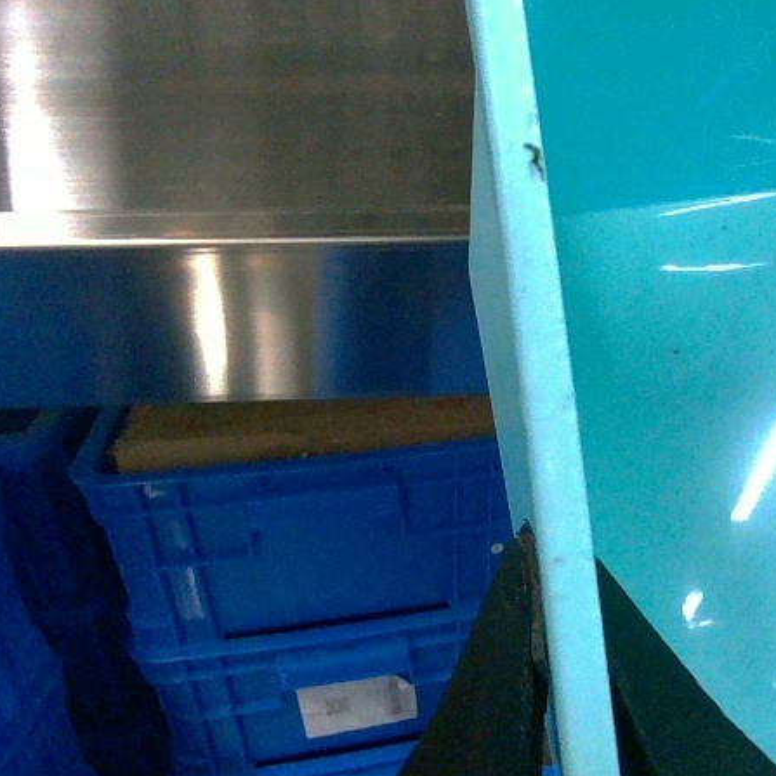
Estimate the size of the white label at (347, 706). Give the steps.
True size ≈ 8.7 cm
Opposite edges: (301, 714), (415, 696)
Apparent size = sqrt((415 - 301)^2 + (714 - 696)^2) = 115 px
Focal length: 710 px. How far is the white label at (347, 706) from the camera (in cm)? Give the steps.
Depth = focal length * true size / apparent size = 710 * 8.7 / 115 = 53.7 cm
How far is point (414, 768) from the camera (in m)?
0.062
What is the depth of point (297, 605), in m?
0.499
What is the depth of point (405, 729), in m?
0.576
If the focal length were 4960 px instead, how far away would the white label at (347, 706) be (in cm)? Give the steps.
Depth = focal length * true size / apparent size = 4960 * 8.7 / 115 = 375.2 cm
